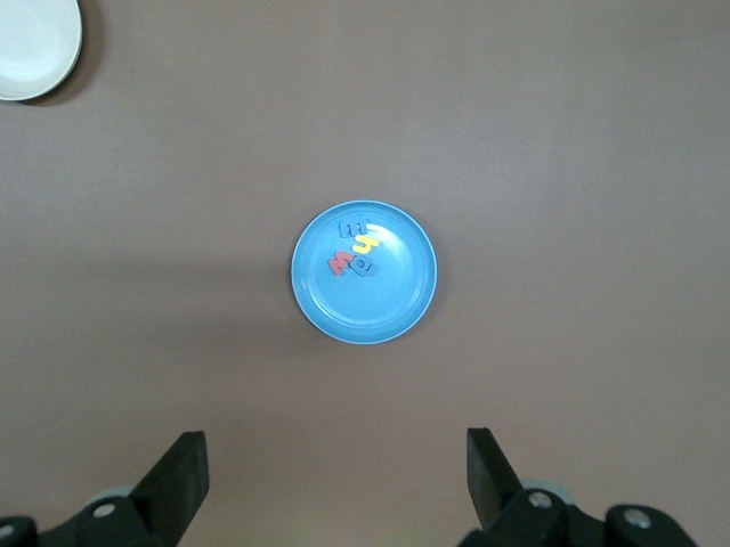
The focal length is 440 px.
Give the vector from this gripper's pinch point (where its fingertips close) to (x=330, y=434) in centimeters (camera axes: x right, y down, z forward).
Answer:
(-4.4, 17.6, 48.8)

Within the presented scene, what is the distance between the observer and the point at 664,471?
2.121 feet

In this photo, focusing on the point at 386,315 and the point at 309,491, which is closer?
the point at 386,315

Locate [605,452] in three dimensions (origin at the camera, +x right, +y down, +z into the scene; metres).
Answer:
(0.351, 0.263, 0.645)

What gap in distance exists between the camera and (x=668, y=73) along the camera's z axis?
22.63 inches

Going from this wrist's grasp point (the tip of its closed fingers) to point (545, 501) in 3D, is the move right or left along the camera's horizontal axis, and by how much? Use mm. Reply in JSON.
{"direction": "right", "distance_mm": 52}

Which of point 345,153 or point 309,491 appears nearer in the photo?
point 345,153

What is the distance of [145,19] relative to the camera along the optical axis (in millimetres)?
583

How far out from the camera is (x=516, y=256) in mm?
613

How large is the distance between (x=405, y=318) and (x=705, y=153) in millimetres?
460

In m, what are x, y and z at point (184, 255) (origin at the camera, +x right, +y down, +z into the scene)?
(-0.260, -0.028, 0.625)

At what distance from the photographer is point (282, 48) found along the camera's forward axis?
0.58 metres

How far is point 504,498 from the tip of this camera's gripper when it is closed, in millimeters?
69

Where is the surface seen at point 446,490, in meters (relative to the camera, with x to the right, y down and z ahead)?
(0.119, 0.323, 0.658)

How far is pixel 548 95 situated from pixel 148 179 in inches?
21.89

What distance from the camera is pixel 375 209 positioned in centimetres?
59.8

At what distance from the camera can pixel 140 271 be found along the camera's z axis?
0.63 m

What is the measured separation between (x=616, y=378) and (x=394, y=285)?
1.146ft

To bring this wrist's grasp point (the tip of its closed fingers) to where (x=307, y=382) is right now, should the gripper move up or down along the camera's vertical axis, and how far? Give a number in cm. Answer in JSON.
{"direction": "down", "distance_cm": 9.6}

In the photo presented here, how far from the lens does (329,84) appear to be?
589 mm

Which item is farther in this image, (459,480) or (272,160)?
(459,480)

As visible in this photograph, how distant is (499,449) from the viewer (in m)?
0.13

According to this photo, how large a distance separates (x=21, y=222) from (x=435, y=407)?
65.2cm

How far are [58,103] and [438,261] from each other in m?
0.57

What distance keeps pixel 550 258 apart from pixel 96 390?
68.8 centimetres
